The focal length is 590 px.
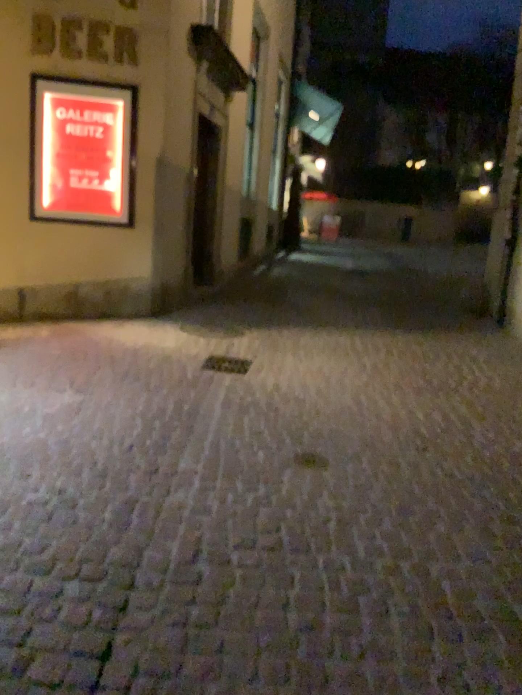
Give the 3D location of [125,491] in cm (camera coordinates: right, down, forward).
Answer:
(-61, 68, 263)

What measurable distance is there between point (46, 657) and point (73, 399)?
218 cm

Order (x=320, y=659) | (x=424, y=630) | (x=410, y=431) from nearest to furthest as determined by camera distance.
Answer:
(x=320, y=659)
(x=424, y=630)
(x=410, y=431)

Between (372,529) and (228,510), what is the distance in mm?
620

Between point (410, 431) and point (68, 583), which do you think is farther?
point (410, 431)

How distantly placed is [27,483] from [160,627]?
1.06 metres

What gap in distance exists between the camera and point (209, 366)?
15.7 feet

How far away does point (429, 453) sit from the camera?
130 inches

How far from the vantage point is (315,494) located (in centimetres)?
275

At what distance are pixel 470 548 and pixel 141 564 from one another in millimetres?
1304

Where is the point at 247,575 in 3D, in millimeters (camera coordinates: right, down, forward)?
(-45, 851, 2111)

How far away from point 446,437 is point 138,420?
1.86 m

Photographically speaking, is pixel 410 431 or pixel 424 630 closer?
pixel 424 630

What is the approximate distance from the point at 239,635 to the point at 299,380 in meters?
2.87

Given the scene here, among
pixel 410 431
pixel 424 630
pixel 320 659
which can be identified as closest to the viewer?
pixel 320 659

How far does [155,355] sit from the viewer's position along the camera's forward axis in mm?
4918

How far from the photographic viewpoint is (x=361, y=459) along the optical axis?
126 inches

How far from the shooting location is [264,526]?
2438mm

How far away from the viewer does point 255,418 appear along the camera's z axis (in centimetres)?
373

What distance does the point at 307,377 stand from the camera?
15.4ft

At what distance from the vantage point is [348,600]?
201 centimetres

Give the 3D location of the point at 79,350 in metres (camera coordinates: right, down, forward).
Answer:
(-1.49, 0.09, 4.82)
